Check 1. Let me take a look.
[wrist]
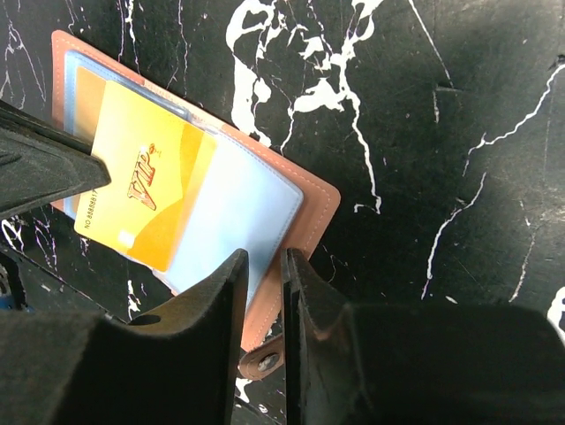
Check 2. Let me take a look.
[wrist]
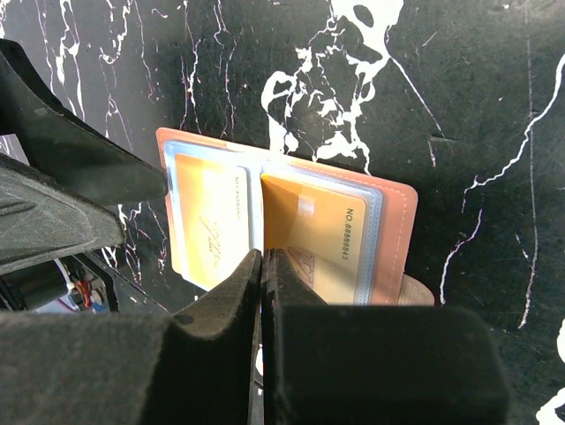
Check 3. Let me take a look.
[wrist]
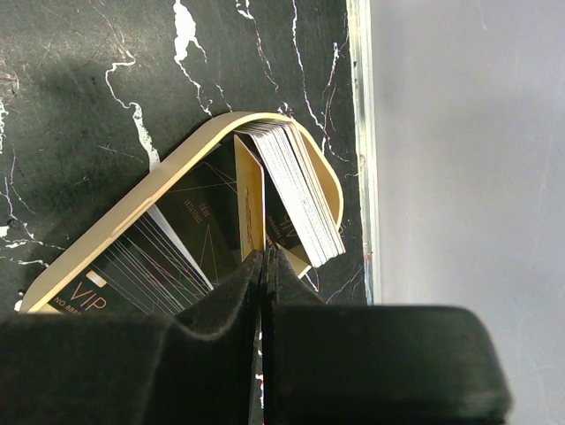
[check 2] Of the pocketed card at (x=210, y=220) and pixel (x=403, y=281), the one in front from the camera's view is pixel (x=403, y=281).
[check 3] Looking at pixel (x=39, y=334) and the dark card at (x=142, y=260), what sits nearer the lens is pixel (x=39, y=334).
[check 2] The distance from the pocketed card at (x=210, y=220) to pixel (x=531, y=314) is 0.154 m.
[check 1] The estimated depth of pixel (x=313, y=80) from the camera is 0.123 m.
